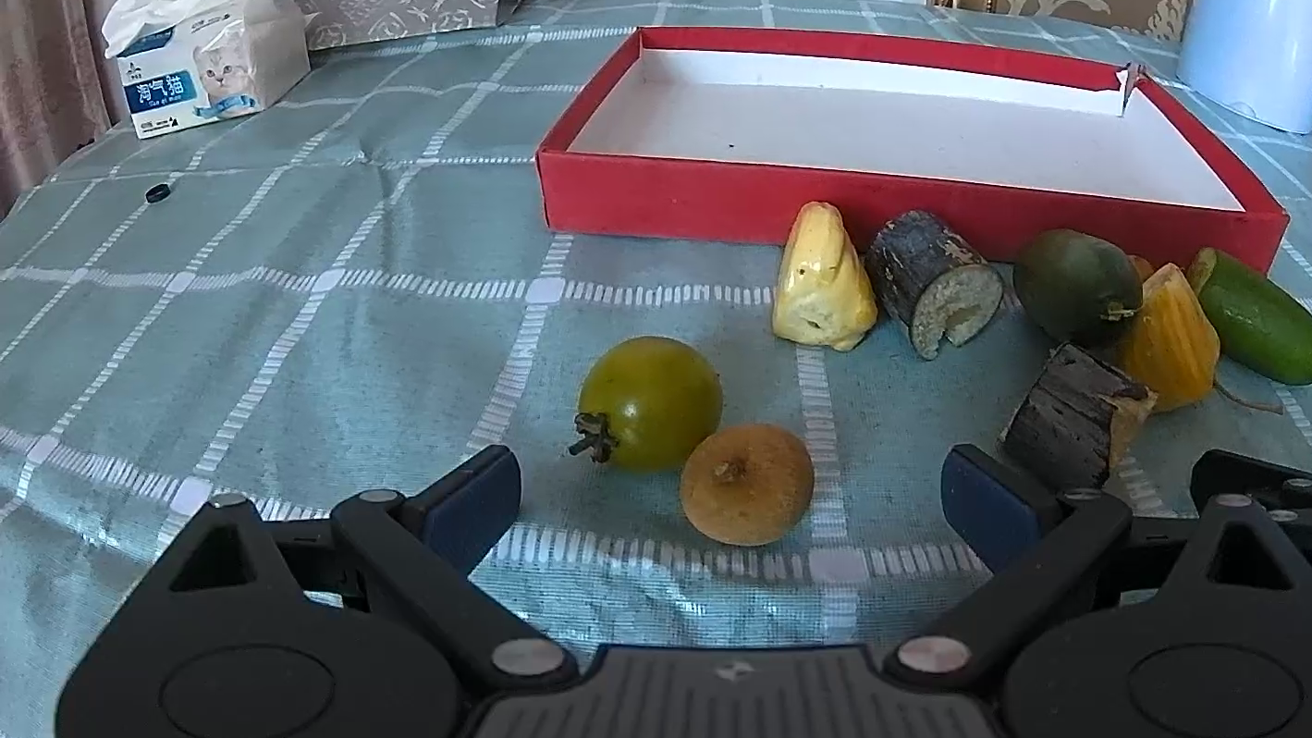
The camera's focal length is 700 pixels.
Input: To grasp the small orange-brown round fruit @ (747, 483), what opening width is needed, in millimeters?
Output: 29 mm
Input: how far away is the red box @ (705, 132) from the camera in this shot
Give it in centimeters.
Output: 33.8 cm
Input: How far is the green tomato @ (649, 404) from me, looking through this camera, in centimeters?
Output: 15.5 cm
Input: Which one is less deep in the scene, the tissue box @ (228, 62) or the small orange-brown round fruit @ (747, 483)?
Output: the small orange-brown round fruit
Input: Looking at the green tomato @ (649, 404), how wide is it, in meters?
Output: 0.033 m
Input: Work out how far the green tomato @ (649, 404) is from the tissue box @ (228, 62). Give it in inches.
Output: 16.8 in
